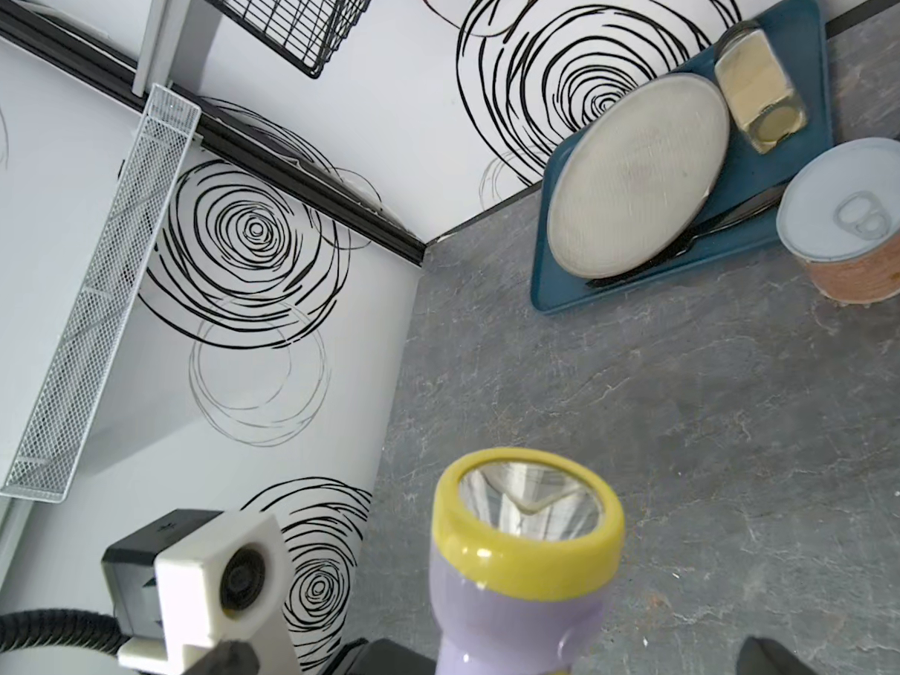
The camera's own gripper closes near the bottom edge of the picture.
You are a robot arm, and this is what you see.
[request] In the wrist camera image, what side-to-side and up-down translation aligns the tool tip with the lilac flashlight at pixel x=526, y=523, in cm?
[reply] Right 0.5 centimetres and up 0.9 centimetres.
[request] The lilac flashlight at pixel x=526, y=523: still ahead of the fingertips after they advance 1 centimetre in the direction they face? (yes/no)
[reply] Yes.
